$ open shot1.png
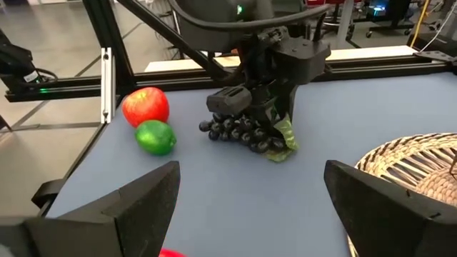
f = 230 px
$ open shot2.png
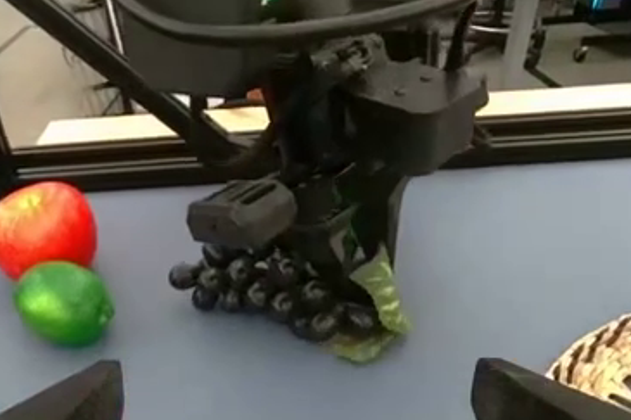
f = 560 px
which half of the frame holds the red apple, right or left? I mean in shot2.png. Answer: left
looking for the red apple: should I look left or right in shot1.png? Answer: left
